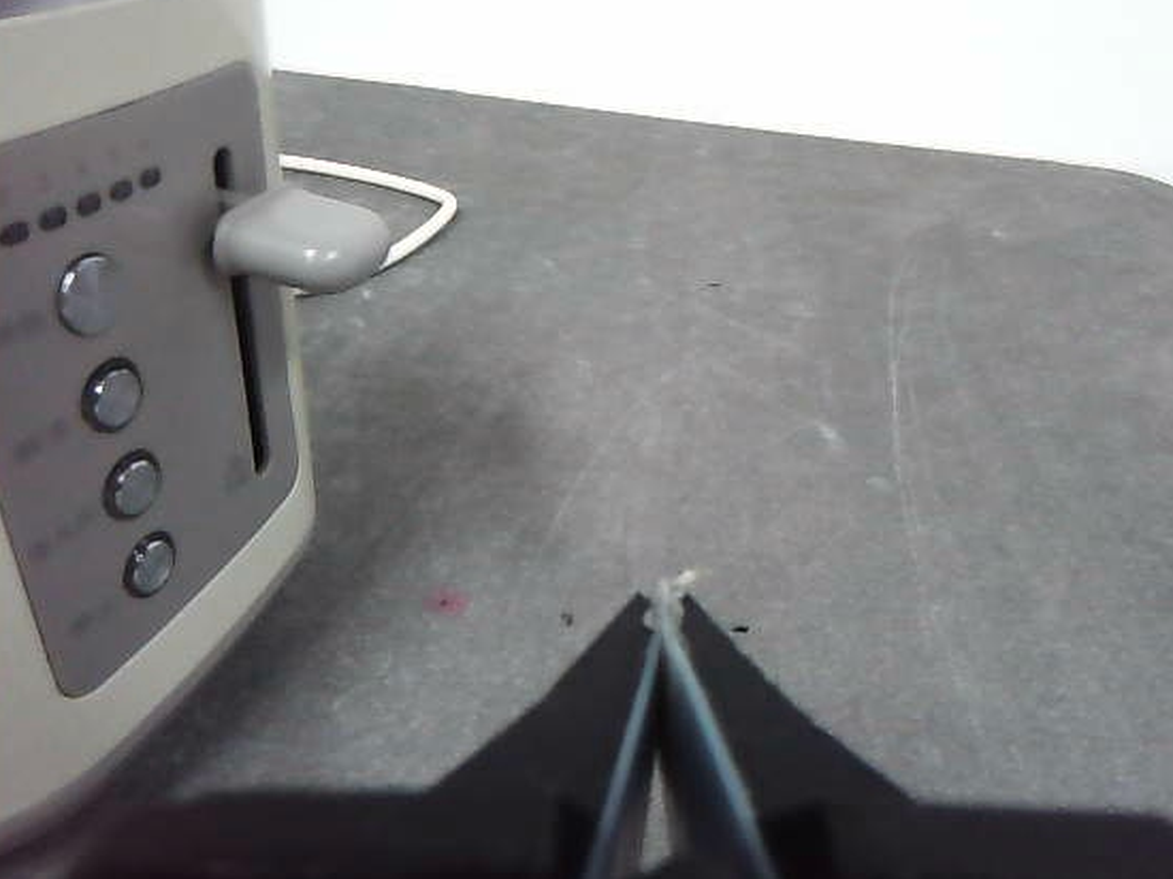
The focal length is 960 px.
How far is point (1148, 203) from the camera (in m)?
0.682
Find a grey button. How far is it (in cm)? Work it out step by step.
Location: (90, 284)
Edge pixels: (88, 254), (88, 336)
Apparent size = 336 - 254 = 82 px
Real size ~ 1.4 cm
Depth = focal length * real size / apparent size = 960 * 1.4 / 82 = 16.4 cm
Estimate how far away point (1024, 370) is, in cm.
45.3
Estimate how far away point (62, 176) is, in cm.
15.6
